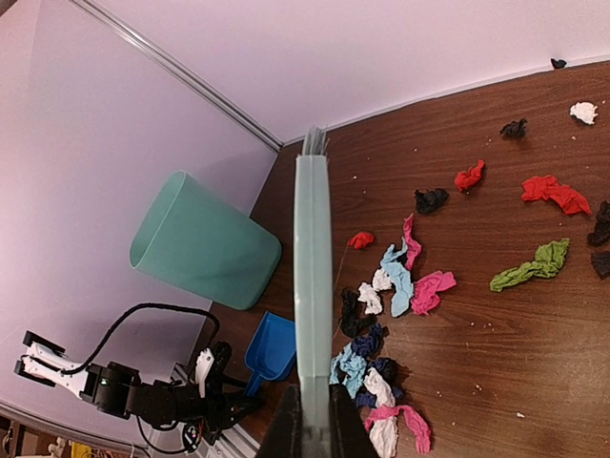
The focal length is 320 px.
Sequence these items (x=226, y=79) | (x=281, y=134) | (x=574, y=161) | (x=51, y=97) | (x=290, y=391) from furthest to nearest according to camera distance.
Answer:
(x=281, y=134) > (x=226, y=79) > (x=51, y=97) > (x=574, y=161) > (x=290, y=391)

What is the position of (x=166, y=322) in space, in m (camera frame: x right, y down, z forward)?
(-0.377, 0.253, 0.772)

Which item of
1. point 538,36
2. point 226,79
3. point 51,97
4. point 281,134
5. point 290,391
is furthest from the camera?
point 281,134

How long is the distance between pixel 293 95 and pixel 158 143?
37.8 centimetres

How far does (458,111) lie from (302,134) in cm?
50.6

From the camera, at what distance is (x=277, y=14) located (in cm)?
56.7

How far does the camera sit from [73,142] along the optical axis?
626 mm

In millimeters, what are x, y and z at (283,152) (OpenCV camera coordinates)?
(-77, -222, 945)

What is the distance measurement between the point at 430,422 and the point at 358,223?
0.351 m

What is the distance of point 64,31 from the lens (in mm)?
578

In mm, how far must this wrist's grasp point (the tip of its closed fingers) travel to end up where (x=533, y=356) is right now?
304

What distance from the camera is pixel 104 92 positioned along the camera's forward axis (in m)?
0.674

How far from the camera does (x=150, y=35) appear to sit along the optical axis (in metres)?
0.715

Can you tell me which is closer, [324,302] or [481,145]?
[324,302]

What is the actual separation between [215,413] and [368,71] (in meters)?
0.708

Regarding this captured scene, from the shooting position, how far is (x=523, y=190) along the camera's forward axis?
365 millimetres

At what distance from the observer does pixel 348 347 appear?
0.438 meters

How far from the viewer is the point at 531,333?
281 mm

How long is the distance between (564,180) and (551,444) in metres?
0.309

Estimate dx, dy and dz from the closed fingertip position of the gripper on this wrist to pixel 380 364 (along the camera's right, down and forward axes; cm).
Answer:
(8.5, 11.2, 27.2)

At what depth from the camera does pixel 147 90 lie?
0.757 m

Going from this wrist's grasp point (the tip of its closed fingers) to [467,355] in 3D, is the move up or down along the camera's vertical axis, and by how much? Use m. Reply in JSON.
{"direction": "down", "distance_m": 0.093}

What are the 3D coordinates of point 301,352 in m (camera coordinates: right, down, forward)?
(-0.002, 0.036, 0.088)

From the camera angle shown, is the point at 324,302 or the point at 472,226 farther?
the point at 472,226

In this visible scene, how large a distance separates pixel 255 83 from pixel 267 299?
54.5cm

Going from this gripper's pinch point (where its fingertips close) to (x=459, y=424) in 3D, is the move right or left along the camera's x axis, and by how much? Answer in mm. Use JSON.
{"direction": "right", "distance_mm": 164}

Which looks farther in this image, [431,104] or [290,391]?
[431,104]
